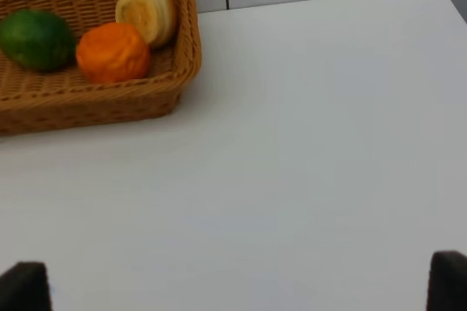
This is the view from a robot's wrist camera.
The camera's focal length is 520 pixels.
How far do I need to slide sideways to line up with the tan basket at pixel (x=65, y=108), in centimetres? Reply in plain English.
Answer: The left/right displacement of the tan basket at pixel (x=65, y=108) relative to the tool tip is 15.1 centimetres to the left.
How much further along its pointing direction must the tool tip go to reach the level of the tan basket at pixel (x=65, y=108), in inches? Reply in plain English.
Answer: The forward distance from the fingertips along the tool axis to the tan basket at pixel (x=65, y=108) is 15.1 inches.
